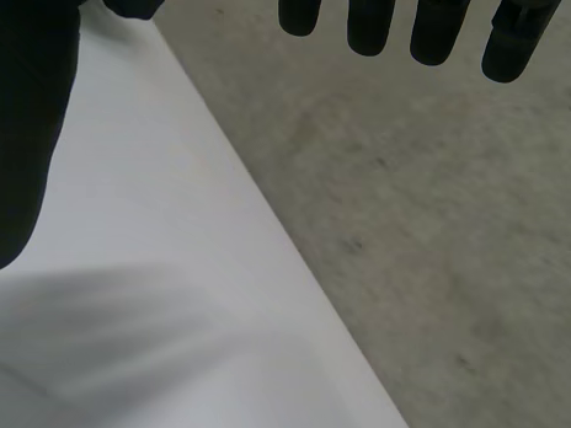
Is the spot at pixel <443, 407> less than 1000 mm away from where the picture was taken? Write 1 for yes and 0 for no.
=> 1
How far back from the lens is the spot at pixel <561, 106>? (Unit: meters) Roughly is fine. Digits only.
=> 0.60
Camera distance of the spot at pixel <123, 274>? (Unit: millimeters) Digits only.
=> 309
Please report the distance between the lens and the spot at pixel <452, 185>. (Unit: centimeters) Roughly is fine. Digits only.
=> 64
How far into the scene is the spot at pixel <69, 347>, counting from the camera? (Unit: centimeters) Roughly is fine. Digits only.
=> 24
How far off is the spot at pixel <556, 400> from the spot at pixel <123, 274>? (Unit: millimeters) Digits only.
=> 550
